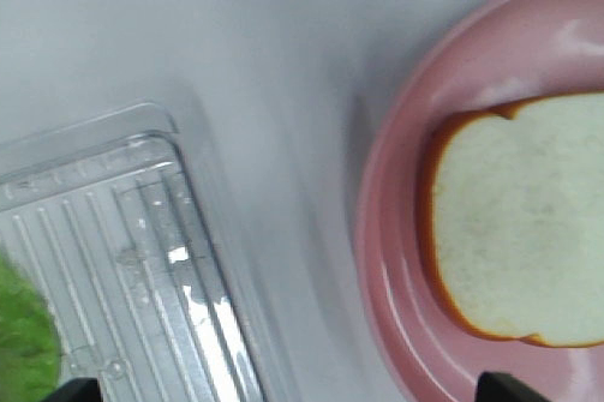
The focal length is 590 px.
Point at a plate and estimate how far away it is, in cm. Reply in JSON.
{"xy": [518, 48], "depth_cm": 24.6}
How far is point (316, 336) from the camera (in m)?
0.269
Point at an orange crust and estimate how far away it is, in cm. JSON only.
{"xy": [507, 111], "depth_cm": 23.9}
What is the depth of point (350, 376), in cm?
27.1
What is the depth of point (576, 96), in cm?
23.4
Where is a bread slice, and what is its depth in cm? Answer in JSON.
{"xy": [546, 192], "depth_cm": 23.7}
